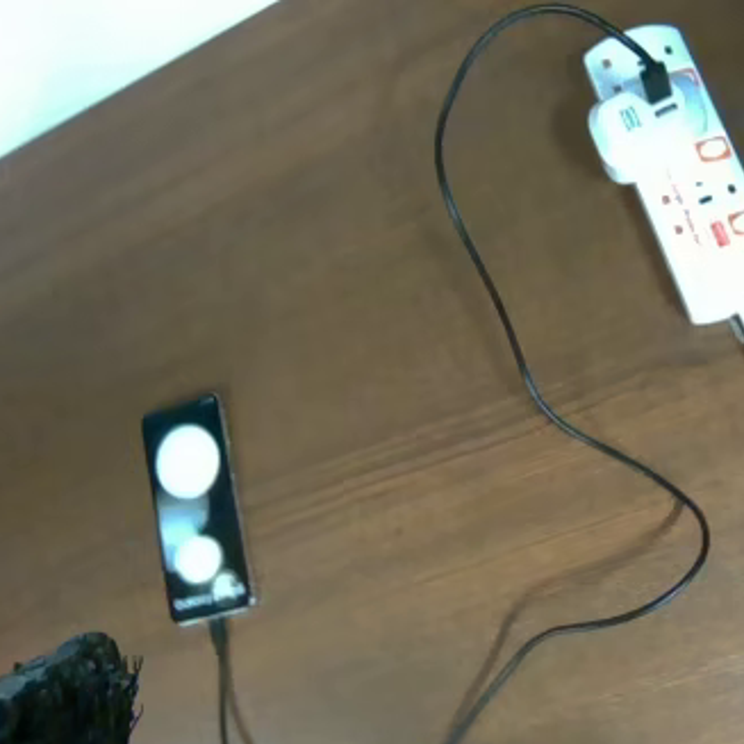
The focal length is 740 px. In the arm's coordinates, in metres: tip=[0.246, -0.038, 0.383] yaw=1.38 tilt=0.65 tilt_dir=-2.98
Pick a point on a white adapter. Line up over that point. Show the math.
White adapter: pixel (663, 144)
Spot straight below the gripper: (640, 566)
Gap right in the picture ≈ 0.024 m
Gap up in the picture ≈ 0.260 m
Picture right, in the arm's axes = (cos(yaw), sin(yaw)) = (cos(1.38), sin(1.38)) = (0.190, 0.982)
Picture up, in the arm's axes = (-sin(yaw), cos(yaw)) = (-0.982, 0.190)
Move = gap right · picture right + gap up · picture up = 0.024 · (0.190, 0.982) + 0.260 · (-0.982, 0.190) = (-0.251, 0.073) m
Goal = tip + move = (0.246, -0.038) + (-0.251, 0.073) = (-0.005, 0.035) m
Length of the move = √((-0.251)² + 0.073²) = 0.261 m
Lined up already (within 0.02 m)? 0.261 ≥ 0.02, so no
